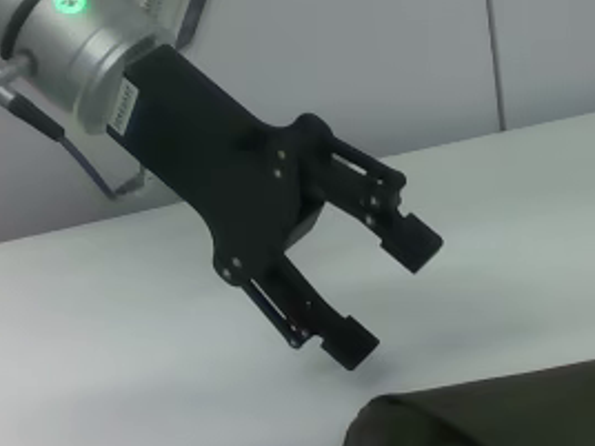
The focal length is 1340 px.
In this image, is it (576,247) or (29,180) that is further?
(29,180)

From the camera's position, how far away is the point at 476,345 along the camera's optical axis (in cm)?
62.6

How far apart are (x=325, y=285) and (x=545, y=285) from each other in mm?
119

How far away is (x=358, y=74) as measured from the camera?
0.897m

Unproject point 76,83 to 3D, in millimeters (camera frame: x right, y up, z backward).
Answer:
(-89, 57, -545)

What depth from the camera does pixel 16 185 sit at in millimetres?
907

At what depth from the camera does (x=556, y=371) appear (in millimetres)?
570

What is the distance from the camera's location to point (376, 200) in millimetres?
540

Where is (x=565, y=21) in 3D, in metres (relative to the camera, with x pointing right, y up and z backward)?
(0.181, 0.137, -0.901)

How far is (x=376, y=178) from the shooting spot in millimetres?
541

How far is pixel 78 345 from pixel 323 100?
0.910 feet

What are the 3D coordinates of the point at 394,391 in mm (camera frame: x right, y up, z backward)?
(43, -75, -601)

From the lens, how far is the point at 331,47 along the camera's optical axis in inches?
34.95

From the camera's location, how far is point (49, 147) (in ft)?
2.950

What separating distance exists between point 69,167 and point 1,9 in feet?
1.191

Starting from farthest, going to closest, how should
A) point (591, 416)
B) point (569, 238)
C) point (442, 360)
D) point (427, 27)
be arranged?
point (427, 27)
point (569, 238)
point (442, 360)
point (591, 416)

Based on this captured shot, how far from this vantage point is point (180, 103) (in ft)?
1.790

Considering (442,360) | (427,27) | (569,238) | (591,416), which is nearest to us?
(591,416)

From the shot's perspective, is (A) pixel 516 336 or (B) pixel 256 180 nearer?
(B) pixel 256 180

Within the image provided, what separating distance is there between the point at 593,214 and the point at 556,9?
0.687ft

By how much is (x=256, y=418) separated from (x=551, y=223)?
0.753ft

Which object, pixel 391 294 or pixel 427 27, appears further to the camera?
pixel 427 27

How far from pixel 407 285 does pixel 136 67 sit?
21.8cm
